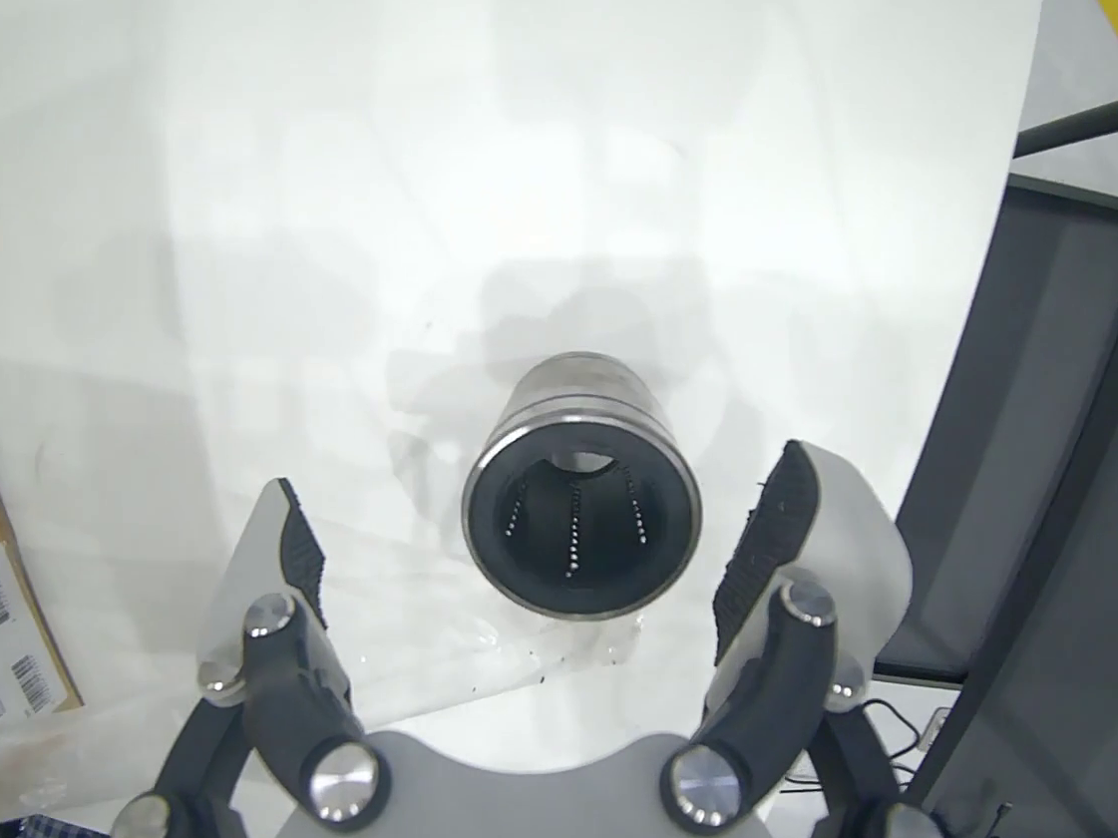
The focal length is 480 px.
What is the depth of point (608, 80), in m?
0.125
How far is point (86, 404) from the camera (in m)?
0.179
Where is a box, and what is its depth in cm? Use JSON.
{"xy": [23, 670], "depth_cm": 21.5}
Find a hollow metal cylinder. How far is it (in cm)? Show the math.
Position in the image: (563, 436)
Endpoints: (488, 438), (693, 550)
Apparent span = sqrt((693 - 488)**2 + (550 - 438)**2) = 234 px
Physical span ~ 4.8 cm
Depth = focal length * physical span / apparent span = 480 * 4.8 / 234 = 9.8 cm
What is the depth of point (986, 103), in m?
0.114
